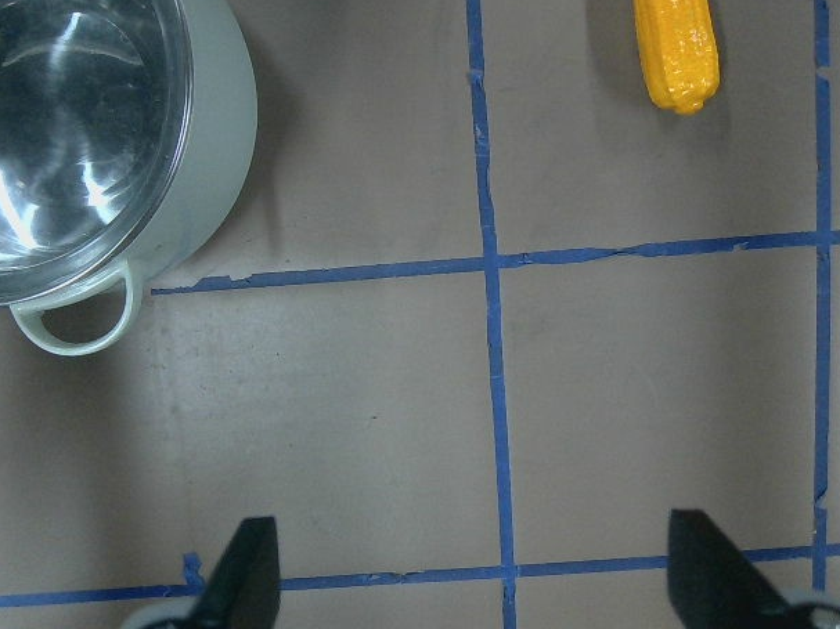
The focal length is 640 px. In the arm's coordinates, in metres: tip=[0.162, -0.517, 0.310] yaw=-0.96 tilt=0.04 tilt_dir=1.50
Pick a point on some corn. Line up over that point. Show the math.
Corn: pixel (671, 10)
Going straight down, the gripper lands at: (452, 348)
Error right in the image: about 0.139 m
Error up in the image: about 0.220 m
Image right, in the arm's axes = (cos(yaw), sin(yaw)) = (cos(-0.96), sin(-0.96)) = (0.574, -0.819)
Image up, in the arm's axes = (-sin(yaw), cos(yaw)) = (0.819, 0.574)
Move = error right * image right + error up * image up = 0.139 * (0.574, -0.819) + 0.220 * (0.819, 0.574) = (0.260, 0.012) m
Goal = tip + move = (0.162, -0.517) + (0.260, 0.012) = (0.422, -0.505) m
Distance to move = sqrt(0.260^2 + 0.012^2) = 0.260 m
Already lined up (within 0.02 m)? 0.260 >= 0.02, so no
